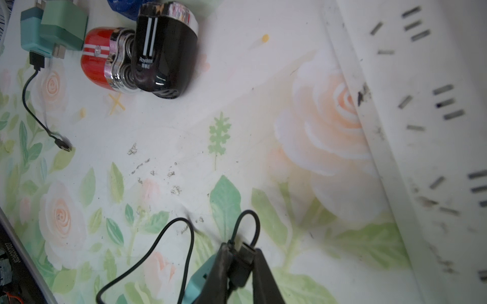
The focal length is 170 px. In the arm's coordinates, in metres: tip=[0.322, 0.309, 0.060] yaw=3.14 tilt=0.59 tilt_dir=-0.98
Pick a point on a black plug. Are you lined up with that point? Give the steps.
Black plug: at (241, 266)
Where the gripper would land: (240, 256)
Gap right in the picture: about 0.002 m
Gap up in the picture: about -0.002 m
Picture right, in the arm's axes = (cos(yaw), sin(yaw)) = (cos(3.14), sin(3.14)) = (-1.000, 0.002)
Picture up, in the arm's axes = (-sin(yaw), cos(yaw)) = (-0.002, -1.000)
Move = gap right * picture right + gap up * picture up = 0.002 * (-1.000, 0.002) + (-0.002) * (-0.002, -1.000) = (-0.002, 0.002) m
Target = tip + move = (0.322, 0.309) + (-0.002, 0.002) = (0.320, 0.311) m
Length of the move = sqrt((-0.002)^2 + 0.002^2) = 0.003 m
Lined up (within 0.02 m)? 0.003 < 0.02, so yes
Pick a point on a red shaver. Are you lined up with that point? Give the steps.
Red shaver: at (96, 57)
Where the gripper would land: (240, 256)
Gap right in the picture: about -0.156 m
Gap up in the picture: about 0.144 m
Picture right, in the arm's axes = (cos(yaw), sin(yaw)) = (cos(3.14), sin(3.14)) = (-1.000, 0.002)
Picture up, in the arm's axes = (-sin(yaw), cos(yaw)) = (-0.002, -1.000)
Move = gap right * picture right + gap up * picture up = -0.156 * (-1.000, 0.002) + 0.144 * (-0.002, -1.000) = (0.156, -0.144) m
Target = tip + move = (0.322, 0.309) + (0.156, -0.144) = (0.478, 0.165) m
Length of the move = sqrt(0.156^2 + (-0.144)^2) = 0.212 m
Lined up (within 0.02 m)? 0.212 >= 0.02, so no
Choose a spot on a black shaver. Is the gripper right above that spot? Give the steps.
Black shaver: at (166, 53)
Where the gripper would land: (240, 256)
Gap right in the picture: about -0.074 m
Gap up in the picture: about 0.134 m
Picture right, in the arm's axes = (cos(yaw), sin(yaw)) = (cos(3.14), sin(3.14)) = (-1.000, 0.002)
Picture up, in the arm's axes = (-sin(yaw), cos(yaw)) = (-0.002, -1.000)
Move = gap right * picture right + gap up * picture up = -0.074 * (-1.000, 0.002) + 0.134 * (-0.002, -1.000) = (0.074, -0.134) m
Target = tip + move = (0.322, 0.309) + (0.074, -0.134) = (0.396, 0.175) m
Length of the move = sqrt(0.074^2 + (-0.134)^2) = 0.153 m
Lined up (within 0.02 m)? 0.153 >= 0.02, so no
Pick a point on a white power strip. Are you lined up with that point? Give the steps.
White power strip: at (421, 145)
Where the gripper would land: (240, 256)
Gap right in the picture: about 0.090 m
Gap up in the picture: about 0.058 m
Picture right, in the arm's axes = (cos(yaw), sin(yaw)) = (cos(3.14), sin(3.14)) = (-1.000, 0.002)
Picture up, in the arm's axes = (-sin(yaw), cos(yaw)) = (-0.002, -1.000)
Move = gap right * picture right + gap up * picture up = 0.090 * (-1.000, 0.002) + 0.058 * (-0.002, -1.000) = (-0.090, -0.058) m
Target = tip + move = (0.322, 0.309) + (-0.090, -0.058) = (0.232, 0.251) m
Length of the move = sqrt((-0.090)^2 + (-0.058)^2) = 0.107 m
Lined up (within 0.02 m)? 0.107 >= 0.02, so no
